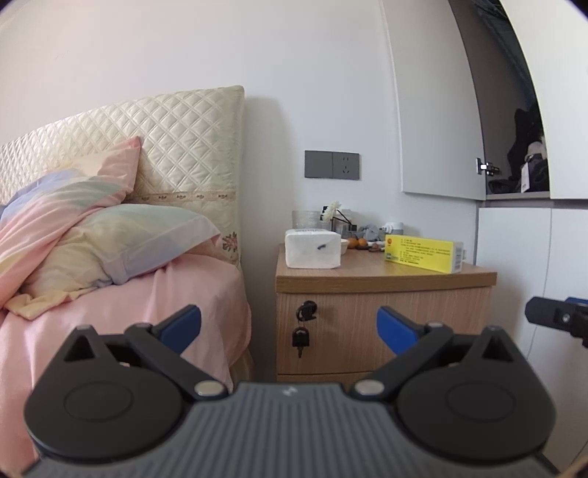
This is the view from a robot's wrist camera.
the yellow box @ (422, 254) range from camera	17 inches
distance between the white tissue pack @ (312, 250) and pixel (303, 89)	24 inches
distance the wooden nightstand @ (382, 279) to the yellow box @ (422, 254)	4 inches
3D distance between pixel (210, 213) and pixel (370, 361)	20 inches
farther from viewpoint the wooden nightstand @ (382, 279) vs pixel (336, 171)	pixel (336, 171)
the white tissue pack @ (312, 250) vs pixel (210, 213) nearer	the white tissue pack @ (312, 250)
pixel (303, 89) depth (from camera)	31 inches
straight-line distance pixel (119, 225) to pixel (336, 171)	25 inches
